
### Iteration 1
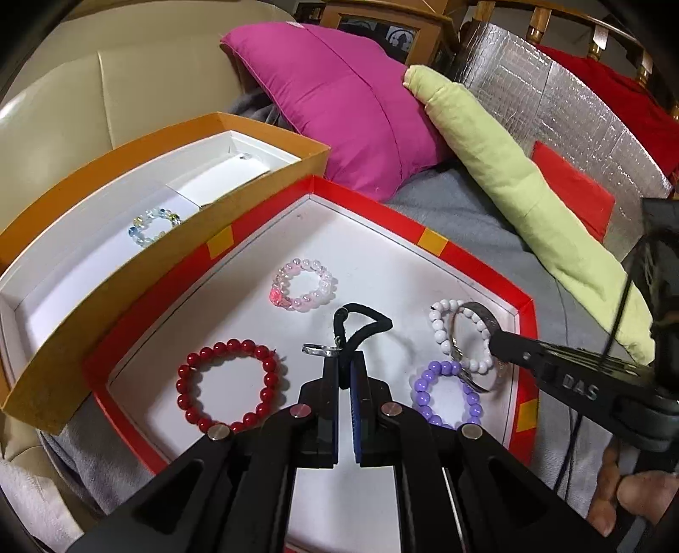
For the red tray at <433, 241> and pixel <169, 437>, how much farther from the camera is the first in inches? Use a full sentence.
Along the optical axis, the red tray at <433, 241> is offset behind pixel <169, 437> by 4.9 inches.


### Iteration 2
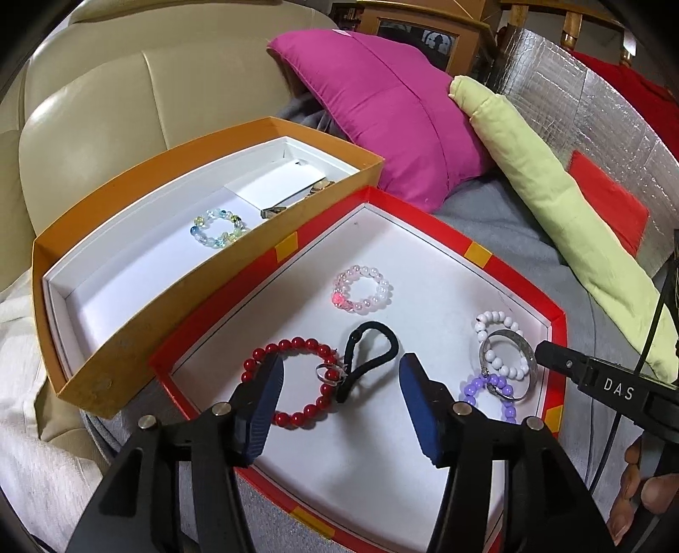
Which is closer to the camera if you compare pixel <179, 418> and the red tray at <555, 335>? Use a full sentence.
In the depth comparison of pixel <179, 418> and the red tray at <555, 335>, the closer one is pixel <179, 418>.

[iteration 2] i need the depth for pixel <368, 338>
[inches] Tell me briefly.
The range from the camera to pixel <368, 338> is 7.2 inches.


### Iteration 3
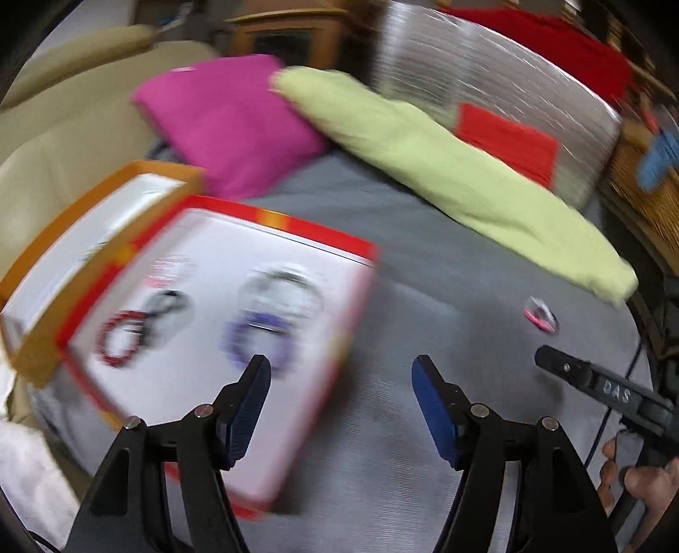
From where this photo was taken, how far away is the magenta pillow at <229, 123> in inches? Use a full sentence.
Looking through the camera, the magenta pillow at <229, 123> is about 12.6 inches away.

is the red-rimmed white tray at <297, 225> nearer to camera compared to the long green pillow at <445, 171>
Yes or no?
yes

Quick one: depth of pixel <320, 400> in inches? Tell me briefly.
Pixel <320, 400> lies at roughly 7.1 inches from the camera.

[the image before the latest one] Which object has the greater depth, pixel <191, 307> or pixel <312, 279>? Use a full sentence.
Of the two, pixel <191, 307> and pixel <312, 279>, the farther is pixel <312, 279>.

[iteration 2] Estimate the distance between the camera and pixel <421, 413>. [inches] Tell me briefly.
In camera coordinates, pixel <421, 413> has a depth of 3.2 inches.

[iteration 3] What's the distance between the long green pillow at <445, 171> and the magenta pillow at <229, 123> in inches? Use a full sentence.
The actual distance between the long green pillow at <445, 171> and the magenta pillow at <229, 123> is close to 13.8 inches.

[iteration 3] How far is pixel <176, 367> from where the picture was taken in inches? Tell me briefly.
Pixel <176, 367> appears at a camera distance of 7.0 inches.

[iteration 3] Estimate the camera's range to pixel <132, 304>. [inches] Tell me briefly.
The distance between the lens and pixel <132, 304> is 8.1 inches.

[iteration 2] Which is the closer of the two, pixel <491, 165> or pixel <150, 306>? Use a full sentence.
Of pixel <491, 165> and pixel <150, 306>, the camera is closer to pixel <150, 306>.

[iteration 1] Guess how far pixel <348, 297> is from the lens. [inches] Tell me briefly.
The distance between the lens and pixel <348, 297> is 7.5 inches.

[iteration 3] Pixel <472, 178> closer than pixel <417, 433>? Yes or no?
no

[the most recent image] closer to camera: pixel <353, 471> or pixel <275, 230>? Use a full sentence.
Of pixel <353, 471> and pixel <275, 230>, the one in front from the camera's view is pixel <353, 471>.

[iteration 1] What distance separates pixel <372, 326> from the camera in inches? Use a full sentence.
The estimated depth of pixel <372, 326> from the camera is 5.2 inches.

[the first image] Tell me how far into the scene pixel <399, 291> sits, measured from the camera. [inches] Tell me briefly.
Pixel <399, 291> is at a depth of 8.2 inches.

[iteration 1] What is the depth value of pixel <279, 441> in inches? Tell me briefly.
Along the camera's viewing axis, pixel <279, 441> is 2.5 inches out.

